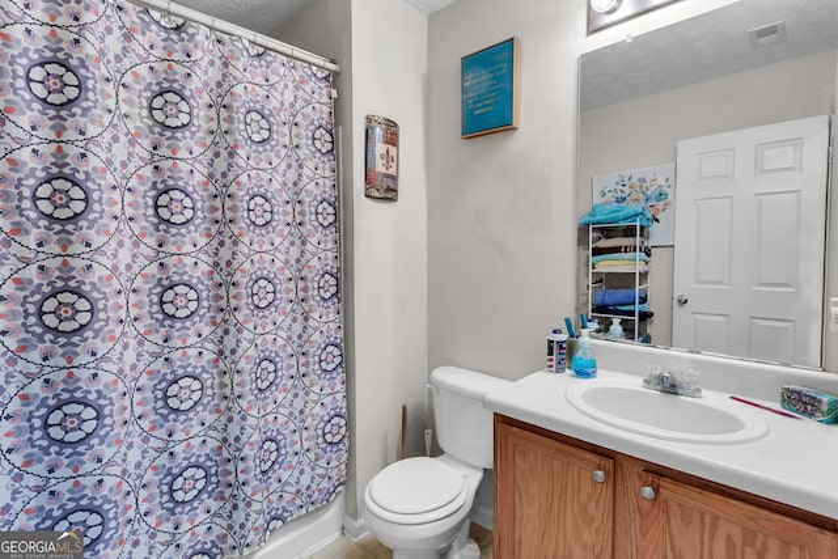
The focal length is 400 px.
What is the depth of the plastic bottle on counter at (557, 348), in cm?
150.1
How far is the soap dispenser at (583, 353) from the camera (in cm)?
145.3
